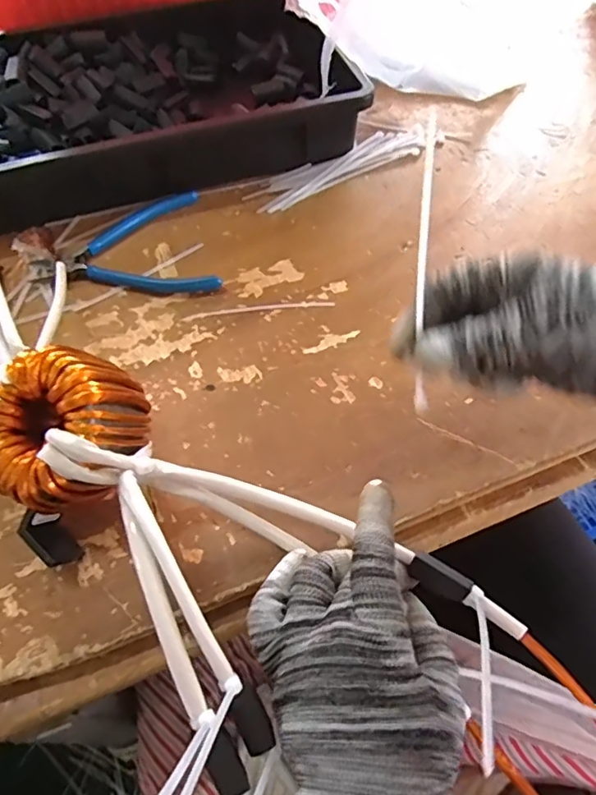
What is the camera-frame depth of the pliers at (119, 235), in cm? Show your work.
Edge pixels: (69, 277), (218, 277)
Real size parallel to the image plane ≈ 12.0 cm
Size in pixels = 218 − 69 = 149 px
Focal length ≈ 550 px
Depth = focal length × real size ÷ size in pixels = 550 × 12.0 ÷ 149 = 44.3 cm
